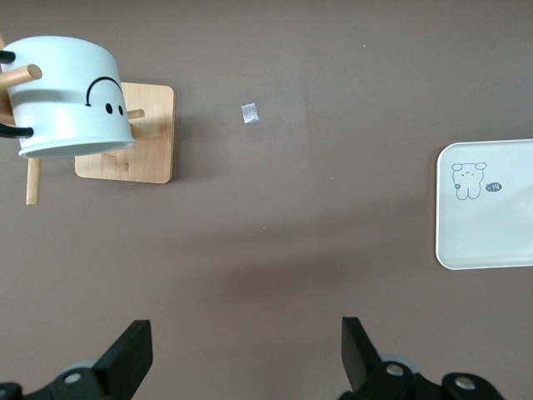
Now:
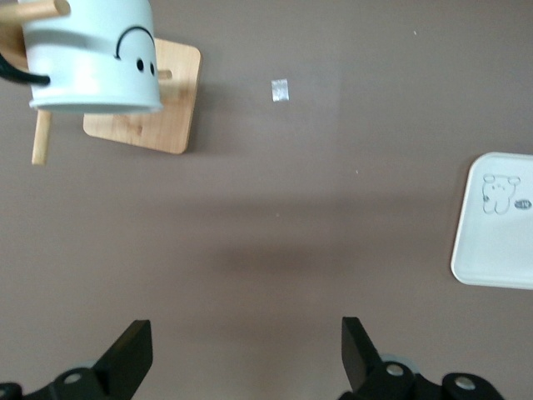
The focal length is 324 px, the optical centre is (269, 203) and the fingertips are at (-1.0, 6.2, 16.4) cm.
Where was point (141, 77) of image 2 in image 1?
[111, 119]
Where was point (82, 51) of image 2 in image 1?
[58, 103]
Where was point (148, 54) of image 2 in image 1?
[116, 99]
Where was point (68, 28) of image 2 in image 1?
[44, 87]
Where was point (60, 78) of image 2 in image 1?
[42, 128]
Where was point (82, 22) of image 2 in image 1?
[54, 80]
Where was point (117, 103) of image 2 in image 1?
[92, 143]
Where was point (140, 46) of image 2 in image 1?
[107, 92]
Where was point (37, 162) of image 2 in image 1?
[30, 204]
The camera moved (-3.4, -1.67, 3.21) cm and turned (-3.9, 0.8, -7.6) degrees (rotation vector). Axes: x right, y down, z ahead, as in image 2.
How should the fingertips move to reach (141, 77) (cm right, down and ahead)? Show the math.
Match in image 1: (111, 119)
Lens distortion: small
Corrected for the turn = (111, 119) rotated by (3.9, -0.8, 7.6) degrees = (116, 73)
Shift in x = 116 − 141 = -25 px
Pixels from centre = 116 − 269 = -153 px
Depth = (focal length × move right − pixels from centre × move ahead) ÷ shift = (324 × (-3.4) − (-153) × 3.21) ÷ (-25) = (-1101.6 − (-491.13)) ÷ (-25) = -610.47 ÷ (-25) = 24.4 cm
Right of the camera = (x − centre x) × depth ÷ focal length = (141 − 269) × 24.4 ÷ 324 = -9.6 cm
Down from the camera = (y − centre y) × depth ÷ focal length = (77 − 203) × 24.4 ÷ 324 = -9.5 cm
Offset = (right, down, depth) − fingertips = (-9.6, -9.5, 24.4) − (-1.0, 6.2, 16.4) = (-8.6, -15.7, 8.0) cm
Between the fingers? no
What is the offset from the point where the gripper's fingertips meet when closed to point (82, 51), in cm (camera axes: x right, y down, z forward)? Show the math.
Match in image 1: (58, 103)
Lens distortion: small, but the point shifts too little to triangulate reliably
Depth by eye ≈ 21.4 cm
Right of the camera ≈ -12.5 cm
Down from the camera ≈ -10.2 cm
Offset = (right, down, depth) − fingertips = (-12.5, -10.2, 21.4) − (-1.0, 6.2, 16.4) = (-11.5, -16.4, 5.0) cm
Between the fingers? no
